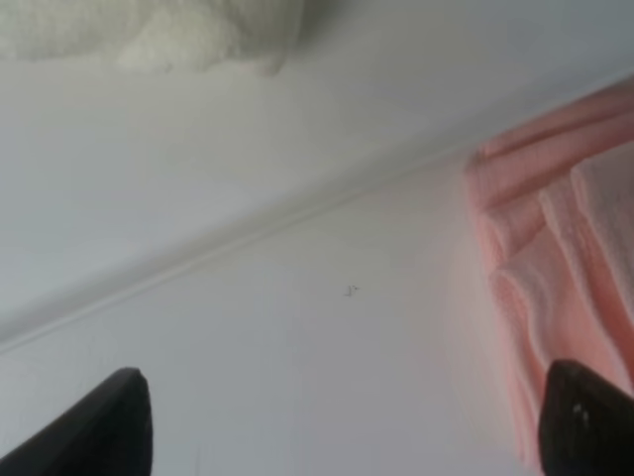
three-part gripper move to the tray at x=247, y=140 ... 1.0 inches to the left / 1.4 inches up / 2.8 inches forward
jaw tip to the cream towel at x=150, y=34 distance ... 3.2 inches
